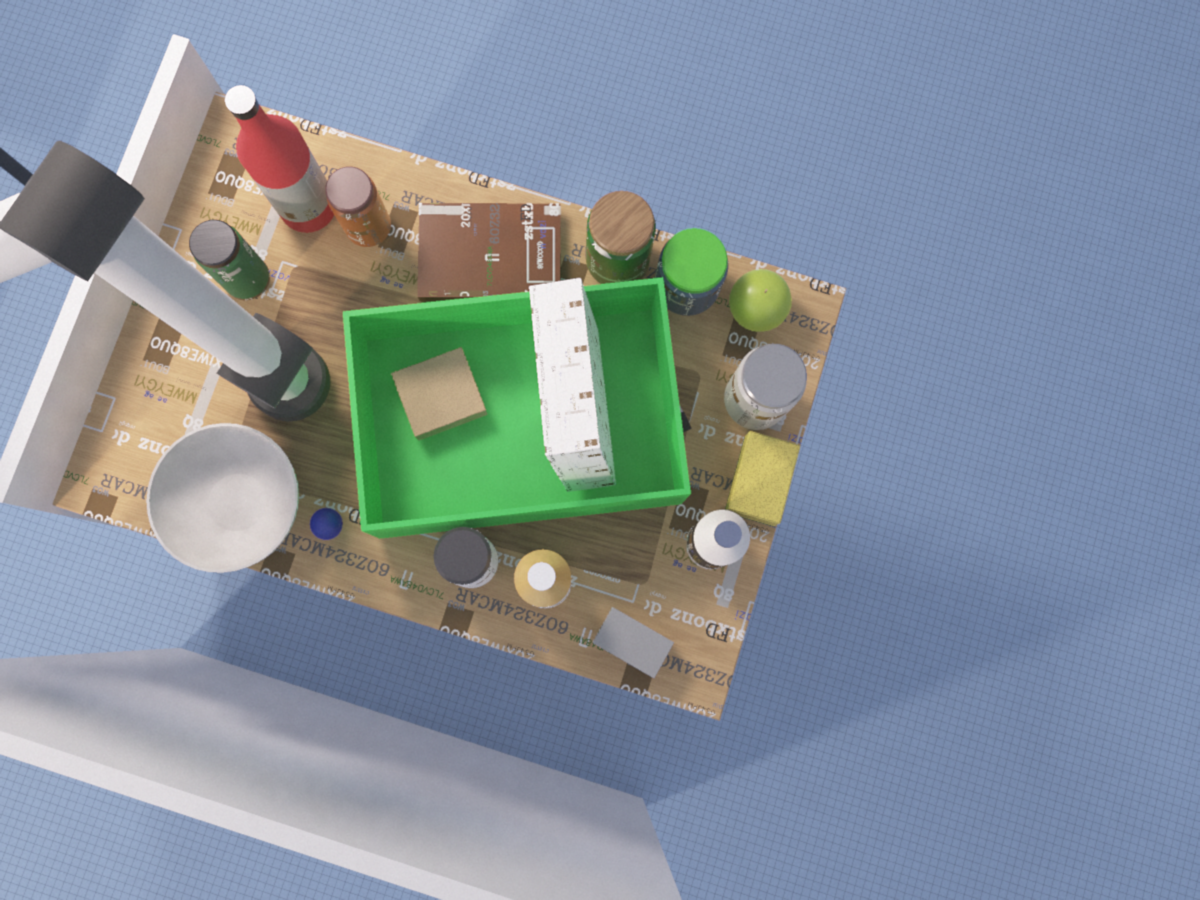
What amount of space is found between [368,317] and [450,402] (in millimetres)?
146

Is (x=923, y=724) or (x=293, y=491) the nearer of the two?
(x=293, y=491)

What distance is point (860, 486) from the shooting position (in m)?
2.184

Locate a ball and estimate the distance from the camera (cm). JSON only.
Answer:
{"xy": [326, 523], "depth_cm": 138.0}

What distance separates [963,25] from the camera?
2333 mm

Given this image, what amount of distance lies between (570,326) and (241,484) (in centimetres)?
46.9

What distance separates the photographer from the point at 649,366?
57.25 inches

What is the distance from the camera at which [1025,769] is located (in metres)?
2.111

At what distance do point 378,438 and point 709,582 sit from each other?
1.488ft

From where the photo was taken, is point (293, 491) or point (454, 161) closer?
point (293, 491)

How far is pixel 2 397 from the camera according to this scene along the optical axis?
217.4cm

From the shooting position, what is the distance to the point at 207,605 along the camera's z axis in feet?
6.967

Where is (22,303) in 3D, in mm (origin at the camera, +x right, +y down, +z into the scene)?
(-1120, -284, 2203)

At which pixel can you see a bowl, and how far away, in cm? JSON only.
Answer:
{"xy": [222, 498], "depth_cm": 141.6}

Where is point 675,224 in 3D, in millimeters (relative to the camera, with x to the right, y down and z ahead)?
(150, -448, 2256)

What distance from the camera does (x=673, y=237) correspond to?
1.374 meters

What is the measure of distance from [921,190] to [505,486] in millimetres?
1275

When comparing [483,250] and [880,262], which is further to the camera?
[880,262]

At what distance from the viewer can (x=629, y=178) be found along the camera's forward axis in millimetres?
2268
